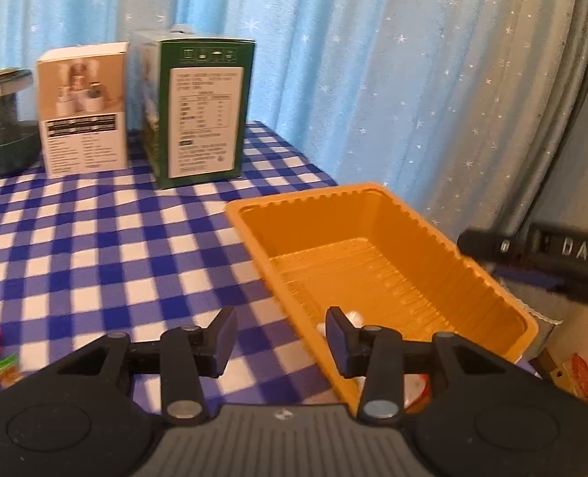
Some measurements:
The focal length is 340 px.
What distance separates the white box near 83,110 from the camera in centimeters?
37.8
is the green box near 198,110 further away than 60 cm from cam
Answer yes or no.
no
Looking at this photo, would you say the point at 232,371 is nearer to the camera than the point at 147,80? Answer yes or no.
yes
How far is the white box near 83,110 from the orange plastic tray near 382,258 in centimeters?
45.2
